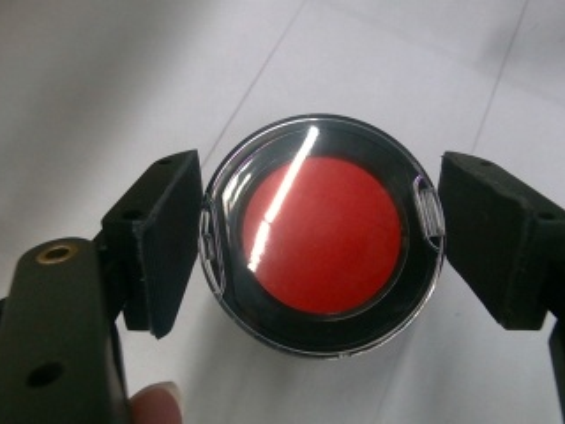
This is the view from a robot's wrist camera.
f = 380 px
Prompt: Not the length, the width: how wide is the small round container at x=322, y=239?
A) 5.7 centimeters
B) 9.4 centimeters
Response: A

